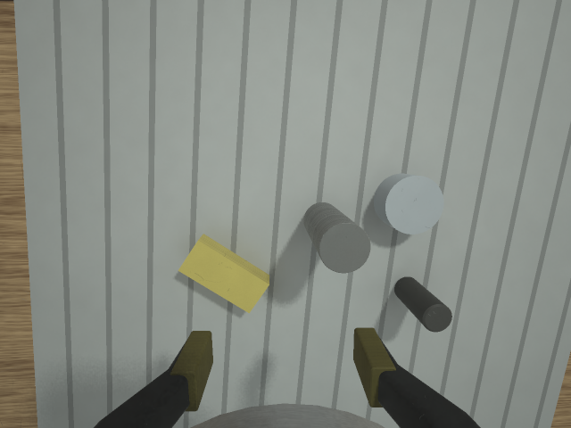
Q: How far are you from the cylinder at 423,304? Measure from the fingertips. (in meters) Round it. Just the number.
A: 0.12
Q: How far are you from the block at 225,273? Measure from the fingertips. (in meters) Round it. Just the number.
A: 0.10
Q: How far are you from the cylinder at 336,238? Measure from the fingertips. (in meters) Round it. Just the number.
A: 0.06
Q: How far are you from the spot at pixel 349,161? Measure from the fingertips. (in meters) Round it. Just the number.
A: 0.15
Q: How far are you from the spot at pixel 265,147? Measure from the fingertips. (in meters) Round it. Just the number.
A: 0.14
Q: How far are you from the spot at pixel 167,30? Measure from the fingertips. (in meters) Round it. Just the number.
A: 0.21
